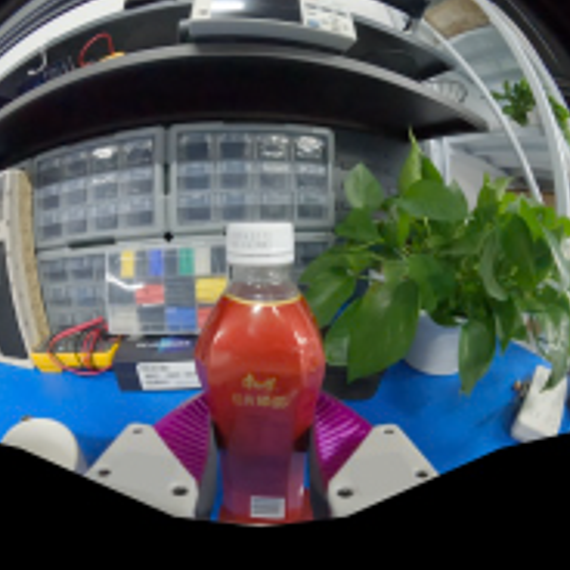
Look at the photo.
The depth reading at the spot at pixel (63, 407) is 24.3 cm.
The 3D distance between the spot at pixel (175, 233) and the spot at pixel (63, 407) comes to 32.2 cm.
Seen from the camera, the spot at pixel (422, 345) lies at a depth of 35.9 cm.
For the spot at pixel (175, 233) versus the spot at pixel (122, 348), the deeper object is the spot at pixel (175, 233).
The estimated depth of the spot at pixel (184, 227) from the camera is 40.0 cm.
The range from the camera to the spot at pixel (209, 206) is 40.4 cm.
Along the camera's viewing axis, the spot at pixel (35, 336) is 31.2 cm out.
